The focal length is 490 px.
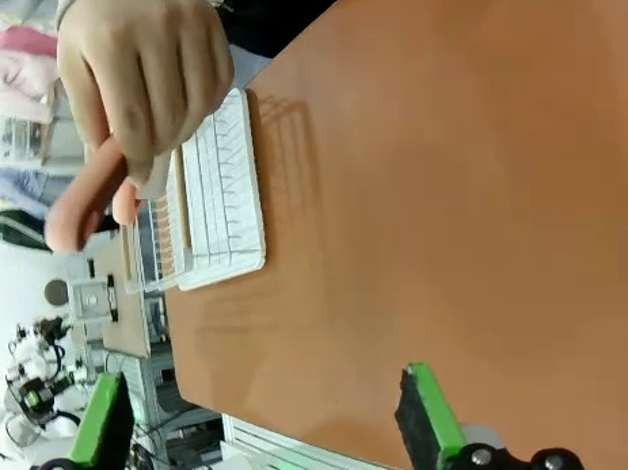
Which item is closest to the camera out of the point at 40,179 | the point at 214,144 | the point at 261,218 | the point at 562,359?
the point at 562,359

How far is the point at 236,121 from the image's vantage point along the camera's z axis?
2.786 feet

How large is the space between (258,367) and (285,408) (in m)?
0.10

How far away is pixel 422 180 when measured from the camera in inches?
20.18

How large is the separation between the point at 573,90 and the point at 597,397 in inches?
9.85

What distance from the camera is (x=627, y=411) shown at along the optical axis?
0.32 m

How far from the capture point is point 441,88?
0.48 metres

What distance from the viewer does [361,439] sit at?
1.968ft

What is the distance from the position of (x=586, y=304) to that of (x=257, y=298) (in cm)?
58.6

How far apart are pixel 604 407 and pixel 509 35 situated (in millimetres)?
332

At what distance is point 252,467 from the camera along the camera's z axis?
40.81 inches

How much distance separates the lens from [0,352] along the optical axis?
13.106 ft

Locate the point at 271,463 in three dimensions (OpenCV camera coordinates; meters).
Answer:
(-0.083, 0.487, 0.971)

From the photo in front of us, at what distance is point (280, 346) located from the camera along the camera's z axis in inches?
30.60

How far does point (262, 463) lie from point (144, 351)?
3.891ft

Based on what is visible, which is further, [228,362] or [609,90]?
[228,362]

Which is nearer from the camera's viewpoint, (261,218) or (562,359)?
(562,359)

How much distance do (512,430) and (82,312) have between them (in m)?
2.43

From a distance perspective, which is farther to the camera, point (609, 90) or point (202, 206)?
point (202, 206)

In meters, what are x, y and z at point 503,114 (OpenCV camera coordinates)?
(0.175, -0.111, 0.422)

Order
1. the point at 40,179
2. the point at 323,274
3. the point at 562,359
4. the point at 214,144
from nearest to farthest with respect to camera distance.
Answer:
the point at 562,359
the point at 323,274
the point at 214,144
the point at 40,179

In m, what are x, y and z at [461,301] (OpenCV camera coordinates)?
(0.146, 0.064, 0.468)

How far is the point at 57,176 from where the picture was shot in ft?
12.15
